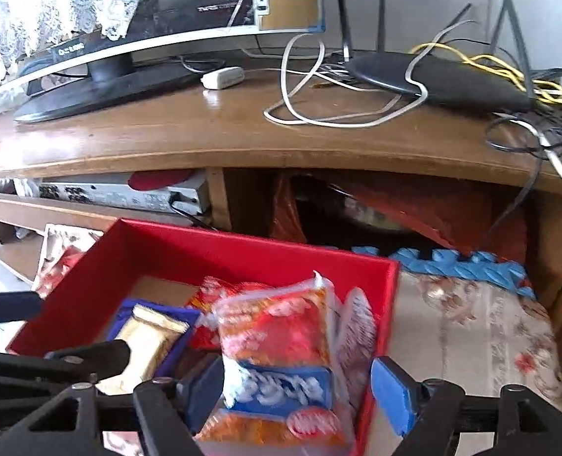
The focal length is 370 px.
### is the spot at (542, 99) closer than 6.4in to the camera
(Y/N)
N

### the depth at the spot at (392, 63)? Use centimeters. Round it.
Approx. 43cm

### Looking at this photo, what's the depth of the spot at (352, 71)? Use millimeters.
Approx. 438mm

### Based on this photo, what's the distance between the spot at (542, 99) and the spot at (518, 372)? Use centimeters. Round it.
Approx. 33cm

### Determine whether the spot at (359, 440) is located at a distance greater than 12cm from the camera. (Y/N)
Y

